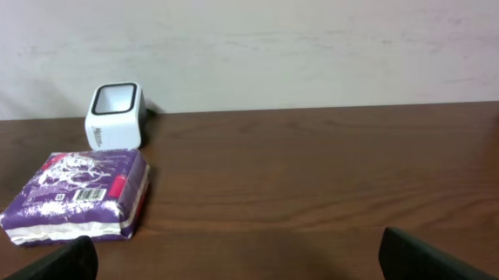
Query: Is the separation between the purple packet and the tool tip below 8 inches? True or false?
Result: false
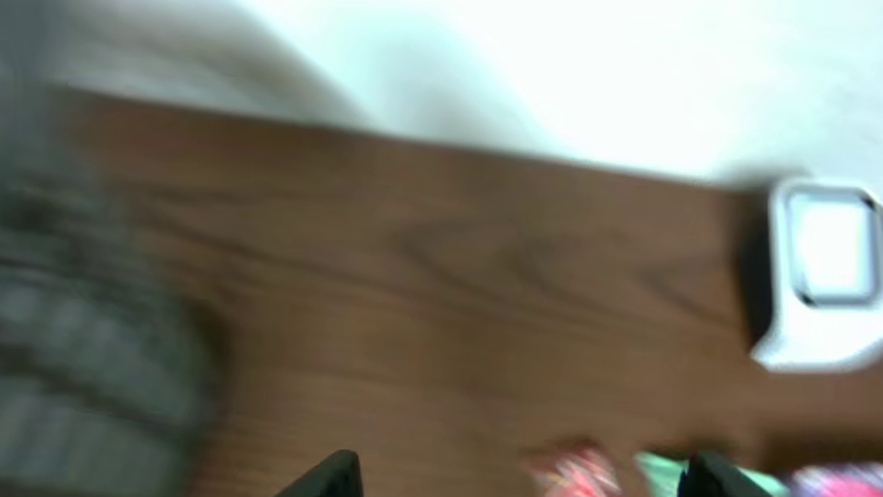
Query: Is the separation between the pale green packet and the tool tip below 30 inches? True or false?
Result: true
